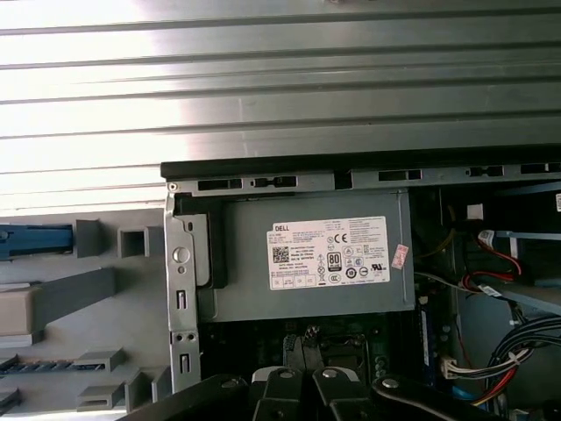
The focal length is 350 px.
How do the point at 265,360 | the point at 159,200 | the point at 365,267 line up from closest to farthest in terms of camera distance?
1. the point at 365,267
2. the point at 265,360
3. the point at 159,200

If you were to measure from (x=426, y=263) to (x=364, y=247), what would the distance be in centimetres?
18.0

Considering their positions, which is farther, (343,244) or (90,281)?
(90,281)

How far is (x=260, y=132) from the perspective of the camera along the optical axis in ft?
1.251

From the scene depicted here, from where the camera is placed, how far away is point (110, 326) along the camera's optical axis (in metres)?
0.366

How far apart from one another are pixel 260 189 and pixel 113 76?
10.89 inches

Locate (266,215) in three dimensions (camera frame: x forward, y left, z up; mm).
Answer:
(222, 9, -1)

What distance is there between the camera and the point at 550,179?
0.230m

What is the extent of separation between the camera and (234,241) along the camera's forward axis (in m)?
0.220

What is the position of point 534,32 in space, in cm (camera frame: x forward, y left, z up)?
(39.1, -28.9, 20.8)

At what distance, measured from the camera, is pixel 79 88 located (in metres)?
0.379

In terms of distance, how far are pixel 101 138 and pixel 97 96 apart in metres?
0.047

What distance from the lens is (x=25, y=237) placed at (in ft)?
0.881

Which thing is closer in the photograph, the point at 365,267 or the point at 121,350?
the point at 365,267

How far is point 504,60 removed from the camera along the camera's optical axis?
389 millimetres

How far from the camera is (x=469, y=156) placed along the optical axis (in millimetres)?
215

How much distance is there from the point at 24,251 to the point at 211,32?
0.287 meters

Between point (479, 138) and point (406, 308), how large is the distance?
26.0 cm

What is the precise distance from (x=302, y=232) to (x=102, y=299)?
0.240 m

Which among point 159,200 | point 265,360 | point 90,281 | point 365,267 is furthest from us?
point 159,200

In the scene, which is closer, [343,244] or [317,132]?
[343,244]

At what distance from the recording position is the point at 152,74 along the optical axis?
38.1cm

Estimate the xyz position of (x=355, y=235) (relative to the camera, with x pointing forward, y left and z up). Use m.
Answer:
(0.222, -0.048, -0.013)
